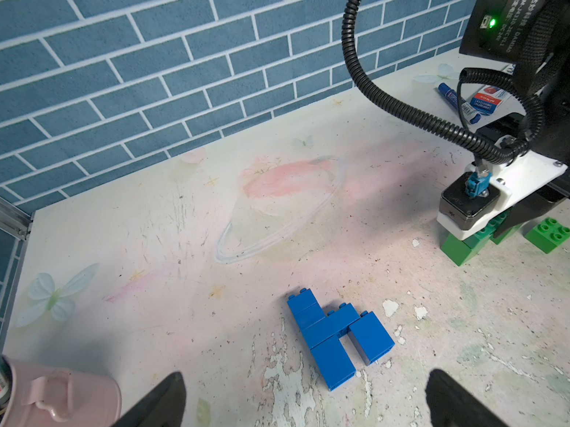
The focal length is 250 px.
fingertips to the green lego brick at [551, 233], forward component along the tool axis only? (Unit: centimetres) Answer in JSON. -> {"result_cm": 21.4}
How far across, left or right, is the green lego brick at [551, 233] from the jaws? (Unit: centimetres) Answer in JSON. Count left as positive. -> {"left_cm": -30.8}
